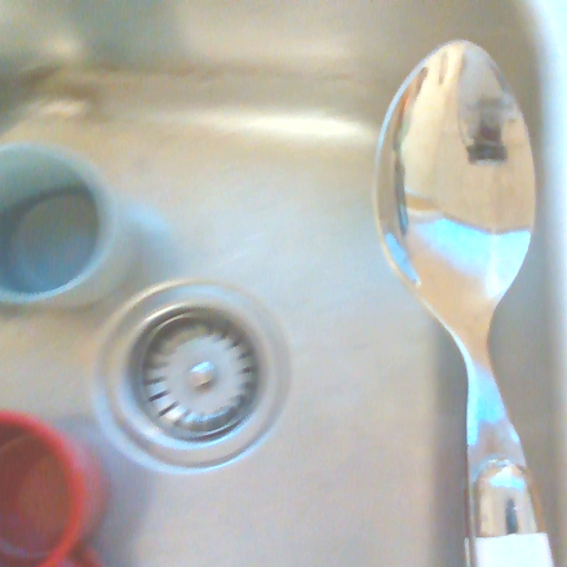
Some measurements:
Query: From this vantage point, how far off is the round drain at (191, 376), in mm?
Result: 483 millimeters.
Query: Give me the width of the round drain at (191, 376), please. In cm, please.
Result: 11.6 centimeters.
